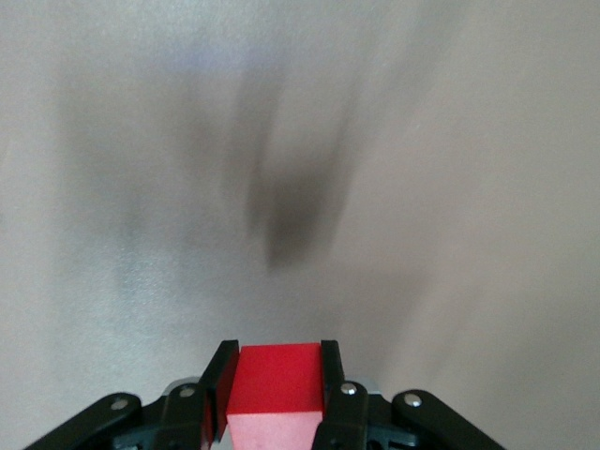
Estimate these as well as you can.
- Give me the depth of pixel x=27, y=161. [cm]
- 16 centimetres.
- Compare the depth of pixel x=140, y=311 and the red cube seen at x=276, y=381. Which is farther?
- Pixel x=140, y=311.
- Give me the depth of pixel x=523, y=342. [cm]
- 30 centimetres.
